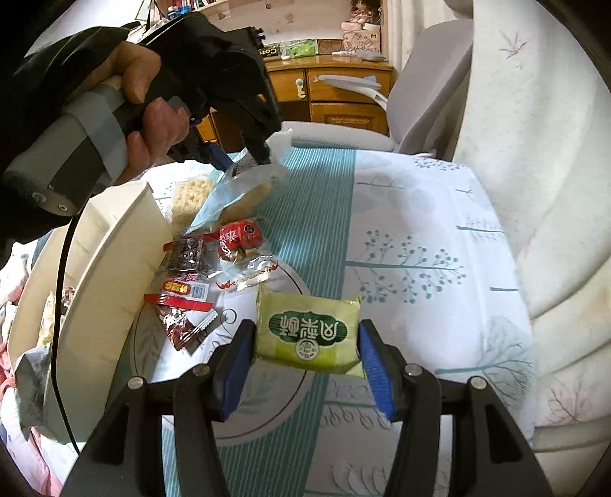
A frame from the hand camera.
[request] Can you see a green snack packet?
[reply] yes
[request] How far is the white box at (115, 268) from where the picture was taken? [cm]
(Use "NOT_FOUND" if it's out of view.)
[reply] around 17.2cm
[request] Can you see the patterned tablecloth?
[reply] yes
